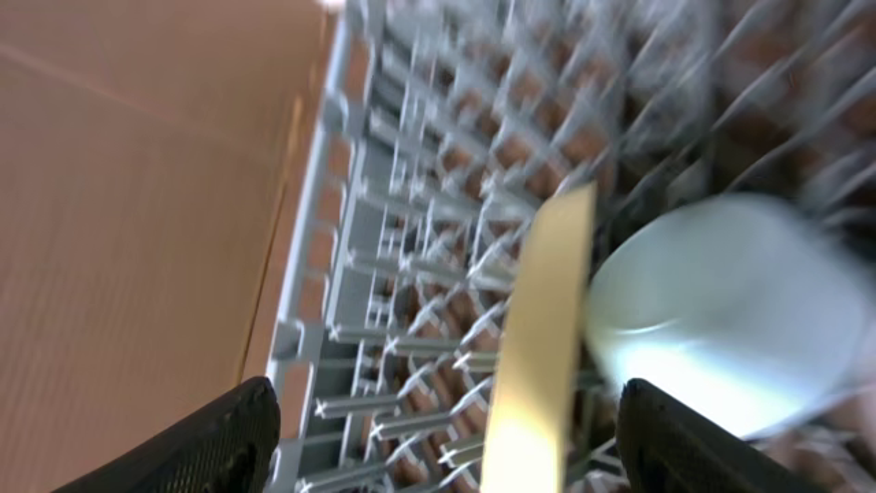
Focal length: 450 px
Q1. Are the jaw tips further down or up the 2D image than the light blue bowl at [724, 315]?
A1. Down.

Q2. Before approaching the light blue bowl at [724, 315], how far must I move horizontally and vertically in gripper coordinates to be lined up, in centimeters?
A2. 10.8 cm right, then 2.5 cm down.

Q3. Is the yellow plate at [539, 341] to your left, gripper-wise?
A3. No.

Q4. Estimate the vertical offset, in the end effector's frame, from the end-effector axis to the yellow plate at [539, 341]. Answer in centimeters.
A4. 2.2 cm down.

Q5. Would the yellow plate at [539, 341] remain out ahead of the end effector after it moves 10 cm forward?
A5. No.

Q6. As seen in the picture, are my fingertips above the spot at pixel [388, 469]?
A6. Yes.

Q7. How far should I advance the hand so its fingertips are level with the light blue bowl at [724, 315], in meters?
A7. Approximately 0.068 m.

